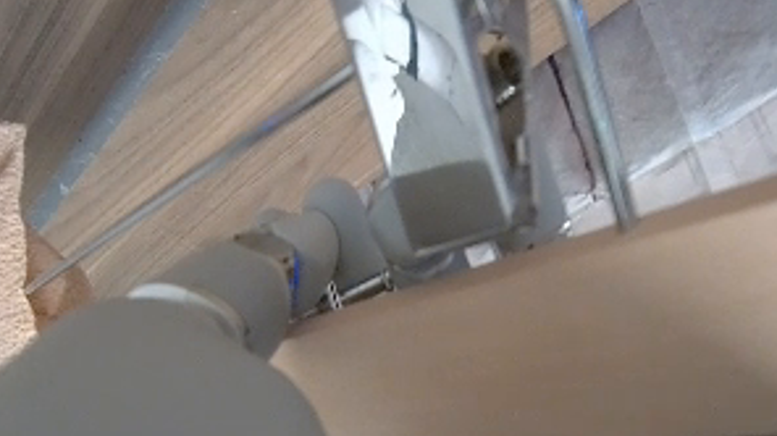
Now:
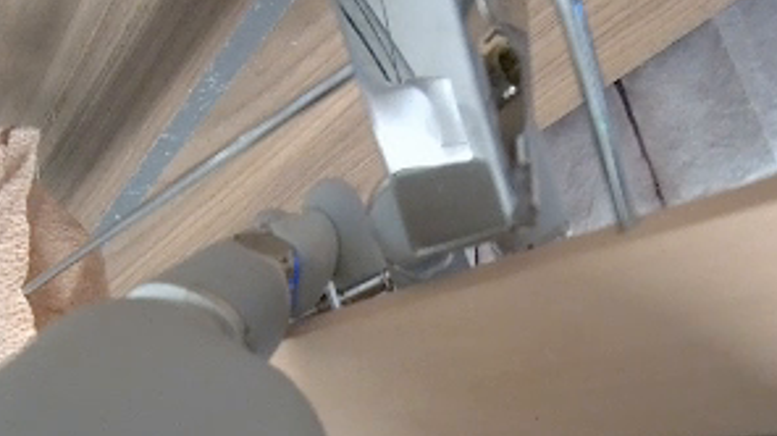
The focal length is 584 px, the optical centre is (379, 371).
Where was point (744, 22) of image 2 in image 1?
[663, 2]
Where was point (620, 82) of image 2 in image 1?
[553, 59]
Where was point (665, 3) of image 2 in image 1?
out of view
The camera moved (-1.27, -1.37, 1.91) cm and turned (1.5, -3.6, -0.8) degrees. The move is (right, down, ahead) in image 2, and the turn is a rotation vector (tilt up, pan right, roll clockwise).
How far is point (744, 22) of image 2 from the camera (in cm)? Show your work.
In image 1: (663, 2)
Lens distortion: small, but non-square pixels can throw off triangulation
Depth ≈ 40.3 cm
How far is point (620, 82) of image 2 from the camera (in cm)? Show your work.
In image 1: (553, 59)
Lens distortion: small, but non-square pixels can throw off triangulation
Depth ≈ 46.9 cm
